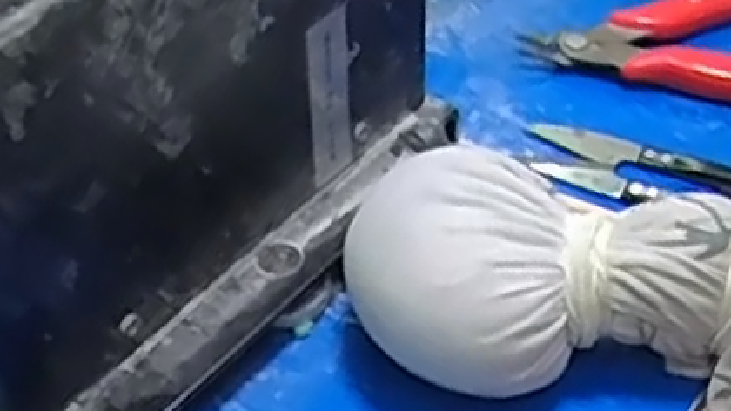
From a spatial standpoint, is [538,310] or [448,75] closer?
[538,310]

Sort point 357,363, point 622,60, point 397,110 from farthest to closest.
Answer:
point 622,60 → point 397,110 → point 357,363

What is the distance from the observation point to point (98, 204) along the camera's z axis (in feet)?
0.79

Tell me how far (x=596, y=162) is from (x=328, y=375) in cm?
10.8

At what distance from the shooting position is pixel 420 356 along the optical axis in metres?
0.26

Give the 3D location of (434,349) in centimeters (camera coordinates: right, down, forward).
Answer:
(1.5, 3.2, 25.4)

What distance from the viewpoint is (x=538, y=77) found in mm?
366

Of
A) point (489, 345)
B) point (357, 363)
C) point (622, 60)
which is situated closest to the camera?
point (489, 345)

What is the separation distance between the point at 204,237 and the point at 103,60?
0.229 feet

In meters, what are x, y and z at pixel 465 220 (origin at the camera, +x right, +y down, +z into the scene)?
(0.022, 0.003, 0.253)

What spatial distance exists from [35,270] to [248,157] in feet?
0.20

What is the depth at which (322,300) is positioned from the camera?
29.4 centimetres

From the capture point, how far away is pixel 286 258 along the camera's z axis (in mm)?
291

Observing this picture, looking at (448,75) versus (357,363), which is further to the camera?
(448,75)

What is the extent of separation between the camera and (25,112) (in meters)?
0.21

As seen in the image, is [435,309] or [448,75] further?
[448,75]

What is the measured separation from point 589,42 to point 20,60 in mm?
213

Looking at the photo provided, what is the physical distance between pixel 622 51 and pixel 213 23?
17.2 cm

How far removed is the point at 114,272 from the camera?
0.837 feet

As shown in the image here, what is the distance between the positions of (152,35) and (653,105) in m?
0.19

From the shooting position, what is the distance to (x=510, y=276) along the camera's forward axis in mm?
251

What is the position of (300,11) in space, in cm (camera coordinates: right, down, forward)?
(-1.5, -4.4, 26.5)

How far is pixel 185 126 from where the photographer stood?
0.825ft
